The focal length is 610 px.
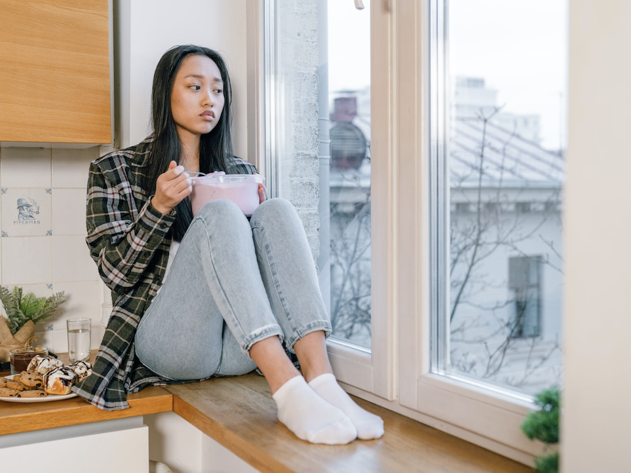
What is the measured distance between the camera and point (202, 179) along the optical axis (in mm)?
1495

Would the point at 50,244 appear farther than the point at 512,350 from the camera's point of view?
Yes

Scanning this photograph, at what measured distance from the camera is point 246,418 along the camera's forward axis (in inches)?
50.1

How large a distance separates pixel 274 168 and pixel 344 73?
0.47 meters

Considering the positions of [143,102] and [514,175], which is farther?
[143,102]

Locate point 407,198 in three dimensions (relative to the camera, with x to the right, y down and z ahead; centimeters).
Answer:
(19, -8, 126)

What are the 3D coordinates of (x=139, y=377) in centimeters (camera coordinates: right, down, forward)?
(-44, 36, 155)

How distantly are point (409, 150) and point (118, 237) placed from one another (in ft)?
2.54

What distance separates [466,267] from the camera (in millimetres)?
1163

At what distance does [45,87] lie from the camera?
1.77 metres

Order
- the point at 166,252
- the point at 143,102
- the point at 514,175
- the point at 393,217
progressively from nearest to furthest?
the point at 514,175 < the point at 393,217 < the point at 166,252 < the point at 143,102

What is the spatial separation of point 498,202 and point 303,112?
787 millimetres

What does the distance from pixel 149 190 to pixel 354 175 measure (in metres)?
0.56

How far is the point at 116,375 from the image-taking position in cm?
150

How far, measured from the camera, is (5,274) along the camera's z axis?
2.02m

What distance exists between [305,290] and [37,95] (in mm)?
1008

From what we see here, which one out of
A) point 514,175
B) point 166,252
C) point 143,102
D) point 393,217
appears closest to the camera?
point 514,175

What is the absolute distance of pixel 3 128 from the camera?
1726 mm

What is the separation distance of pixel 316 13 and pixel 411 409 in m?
1.06

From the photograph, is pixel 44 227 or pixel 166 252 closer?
pixel 166 252

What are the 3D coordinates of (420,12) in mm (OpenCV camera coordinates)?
(213, -456, 1226)

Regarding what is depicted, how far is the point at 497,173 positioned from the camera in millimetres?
1087

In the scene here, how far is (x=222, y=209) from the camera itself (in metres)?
1.33
